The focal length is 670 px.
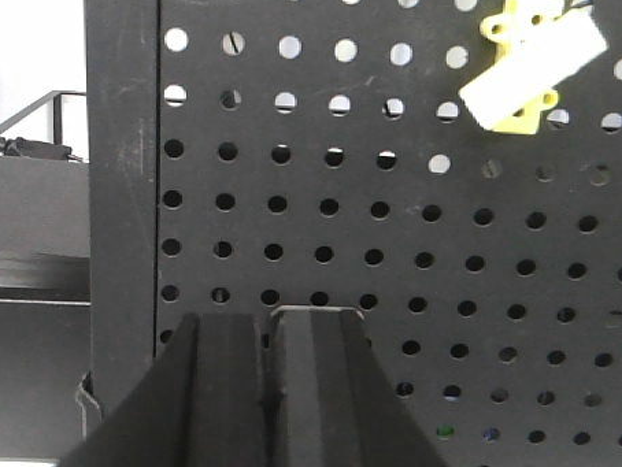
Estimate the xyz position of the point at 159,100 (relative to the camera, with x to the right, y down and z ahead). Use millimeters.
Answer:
(-43, -38, 186)

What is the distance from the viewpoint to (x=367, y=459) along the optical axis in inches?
3.03

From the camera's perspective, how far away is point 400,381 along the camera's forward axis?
230 mm

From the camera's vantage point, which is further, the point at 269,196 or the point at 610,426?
the point at 610,426

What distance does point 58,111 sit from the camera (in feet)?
1.956

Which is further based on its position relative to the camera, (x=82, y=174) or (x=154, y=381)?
(x=82, y=174)

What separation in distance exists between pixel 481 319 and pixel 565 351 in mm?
30

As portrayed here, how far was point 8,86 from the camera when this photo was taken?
2.874 feet

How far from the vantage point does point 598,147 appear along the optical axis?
20.0 centimetres

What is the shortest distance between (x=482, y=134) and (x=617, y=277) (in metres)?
0.064

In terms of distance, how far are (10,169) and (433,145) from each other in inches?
6.54

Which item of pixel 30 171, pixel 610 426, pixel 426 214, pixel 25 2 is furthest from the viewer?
pixel 25 2

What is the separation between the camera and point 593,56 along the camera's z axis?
190 mm

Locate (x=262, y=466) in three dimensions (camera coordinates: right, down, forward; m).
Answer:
(-0.006, 0.026, 0.078)

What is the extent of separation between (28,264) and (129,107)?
0.321 ft

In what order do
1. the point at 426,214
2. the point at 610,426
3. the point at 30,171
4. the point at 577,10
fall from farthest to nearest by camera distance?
the point at 30,171 > the point at 610,426 > the point at 426,214 > the point at 577,10

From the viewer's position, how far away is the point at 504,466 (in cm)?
24.5

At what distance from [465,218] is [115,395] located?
4.96 inches

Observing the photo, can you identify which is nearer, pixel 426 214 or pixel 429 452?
pixel 429 452

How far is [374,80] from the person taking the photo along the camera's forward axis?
189 millimetres

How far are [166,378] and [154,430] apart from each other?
13mm

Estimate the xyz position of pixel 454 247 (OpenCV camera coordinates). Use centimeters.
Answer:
(4.4, 0.4, 21.1)

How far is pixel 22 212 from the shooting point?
251 mm
